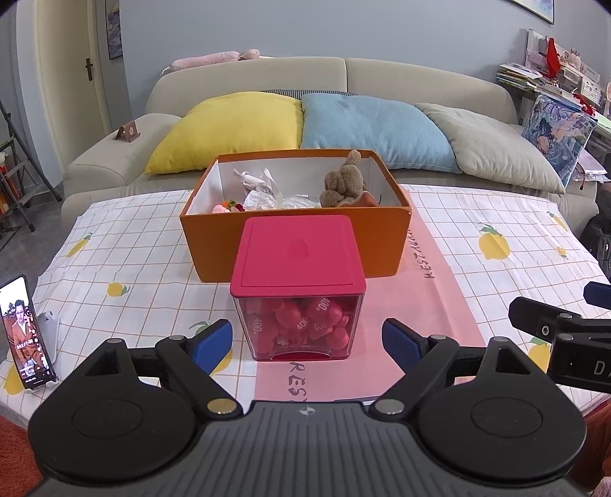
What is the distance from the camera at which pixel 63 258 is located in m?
0.451

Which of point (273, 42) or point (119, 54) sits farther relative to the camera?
point (119, 54)

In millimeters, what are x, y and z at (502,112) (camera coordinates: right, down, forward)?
(1043, -764, 1110)

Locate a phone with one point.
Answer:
(25, 332)

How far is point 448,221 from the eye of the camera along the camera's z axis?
51.9 centimetres

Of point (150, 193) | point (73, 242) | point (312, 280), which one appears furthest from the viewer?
point (150, 193)

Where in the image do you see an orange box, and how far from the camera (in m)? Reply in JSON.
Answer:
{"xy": [219, 252], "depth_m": 0.361}

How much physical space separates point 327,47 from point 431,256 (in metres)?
1.261

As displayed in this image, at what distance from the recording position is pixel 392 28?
1056mm

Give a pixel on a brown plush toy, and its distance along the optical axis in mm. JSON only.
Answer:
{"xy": [343, 185], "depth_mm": 364}

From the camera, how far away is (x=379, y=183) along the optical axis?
46.0cm

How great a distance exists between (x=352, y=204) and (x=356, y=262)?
0.382ft

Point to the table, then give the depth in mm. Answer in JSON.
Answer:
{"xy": [496, 290], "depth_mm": 379}

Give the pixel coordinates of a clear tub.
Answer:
(299,325)

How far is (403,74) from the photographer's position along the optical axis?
1087 millimetres

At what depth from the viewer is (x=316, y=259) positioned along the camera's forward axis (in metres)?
0.266

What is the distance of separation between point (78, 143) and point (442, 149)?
2797mm

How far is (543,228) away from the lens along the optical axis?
51.1 cm

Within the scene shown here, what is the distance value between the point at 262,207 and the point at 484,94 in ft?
4.653

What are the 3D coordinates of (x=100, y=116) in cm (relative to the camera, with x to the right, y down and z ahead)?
(-208.9, -140.7, 205.9)

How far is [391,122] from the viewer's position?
67.4cm

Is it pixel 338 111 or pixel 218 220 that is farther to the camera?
pixel 338 111
